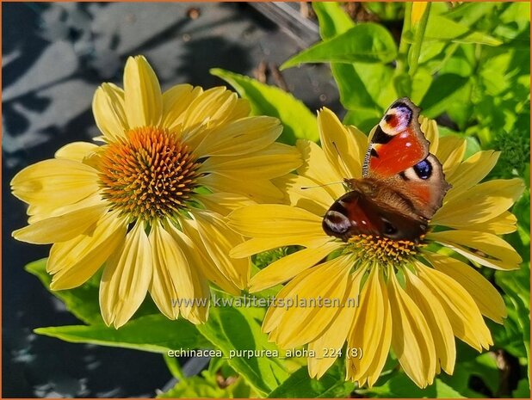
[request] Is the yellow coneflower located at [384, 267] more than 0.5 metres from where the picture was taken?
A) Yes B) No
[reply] B
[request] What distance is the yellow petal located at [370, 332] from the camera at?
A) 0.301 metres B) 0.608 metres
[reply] A
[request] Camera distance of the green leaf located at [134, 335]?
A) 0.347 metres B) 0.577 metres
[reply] A
